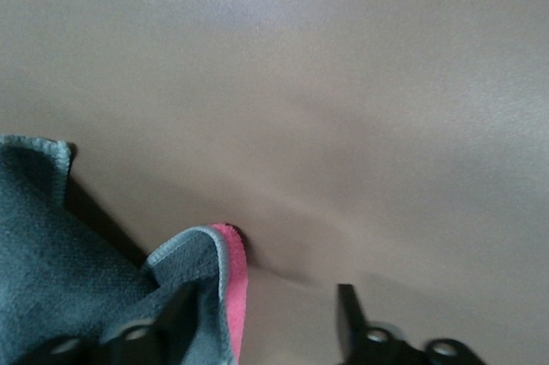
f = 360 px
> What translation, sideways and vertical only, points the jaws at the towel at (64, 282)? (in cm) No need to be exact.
left: 9, up: 1
